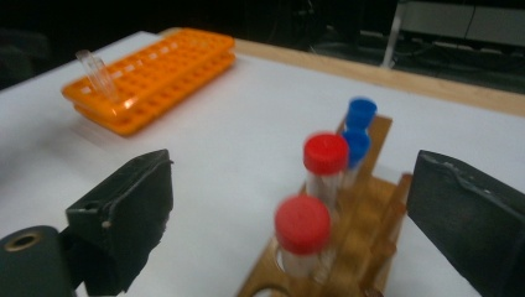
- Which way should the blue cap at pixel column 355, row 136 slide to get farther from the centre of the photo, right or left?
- right
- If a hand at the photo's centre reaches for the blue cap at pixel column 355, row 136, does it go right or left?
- right
